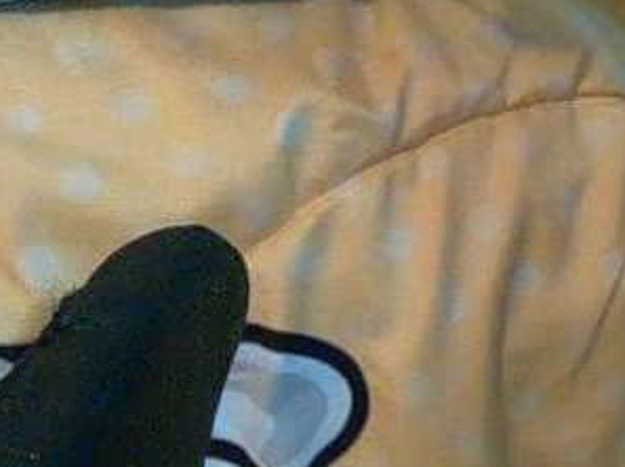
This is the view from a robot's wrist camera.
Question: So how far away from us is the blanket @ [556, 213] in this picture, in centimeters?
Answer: Estimated at 26.2 cm.

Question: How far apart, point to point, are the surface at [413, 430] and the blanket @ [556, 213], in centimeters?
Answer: The distance is about 8.0 cm.

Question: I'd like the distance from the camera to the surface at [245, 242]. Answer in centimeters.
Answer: Roughly 25.2 cm.

